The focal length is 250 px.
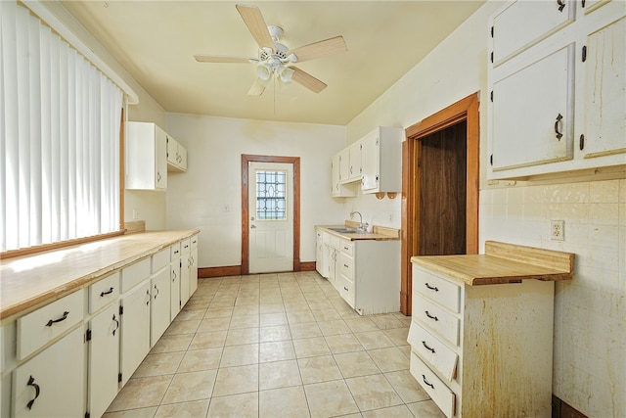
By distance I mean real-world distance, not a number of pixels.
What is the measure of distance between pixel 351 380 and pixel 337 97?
3261mm

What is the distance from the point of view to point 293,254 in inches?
181

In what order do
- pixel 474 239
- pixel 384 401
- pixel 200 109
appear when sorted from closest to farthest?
pixel 384 401
pixel 474 239
pixel 200 109

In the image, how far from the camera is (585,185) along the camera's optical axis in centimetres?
129

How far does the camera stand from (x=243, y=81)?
2.98 meters

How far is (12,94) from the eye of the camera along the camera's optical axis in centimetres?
149

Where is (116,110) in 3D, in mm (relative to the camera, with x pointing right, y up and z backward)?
(-2036, 1026, -2559)

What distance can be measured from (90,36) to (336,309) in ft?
12.0

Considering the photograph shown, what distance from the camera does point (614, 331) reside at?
3.92ft

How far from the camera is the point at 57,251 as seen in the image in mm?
1793

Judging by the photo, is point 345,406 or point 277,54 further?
point 277,54

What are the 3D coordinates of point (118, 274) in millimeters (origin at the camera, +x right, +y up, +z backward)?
(-1204, -406, -1528)

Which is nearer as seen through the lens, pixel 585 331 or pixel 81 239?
pixel 585 331

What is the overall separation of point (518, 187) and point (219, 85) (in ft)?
10.7

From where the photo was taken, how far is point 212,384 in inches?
68.6

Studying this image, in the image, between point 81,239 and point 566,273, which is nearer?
point 566,273

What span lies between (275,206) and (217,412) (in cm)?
332

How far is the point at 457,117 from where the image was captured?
2143 mm

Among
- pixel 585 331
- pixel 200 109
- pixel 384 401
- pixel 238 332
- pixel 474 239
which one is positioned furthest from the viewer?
pixel 200 109

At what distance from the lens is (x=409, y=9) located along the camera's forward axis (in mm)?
1871

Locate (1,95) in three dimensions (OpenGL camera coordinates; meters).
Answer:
(-1.81, 0.66, -1.43)

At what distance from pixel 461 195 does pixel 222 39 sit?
2.99m

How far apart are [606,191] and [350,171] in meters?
2.69
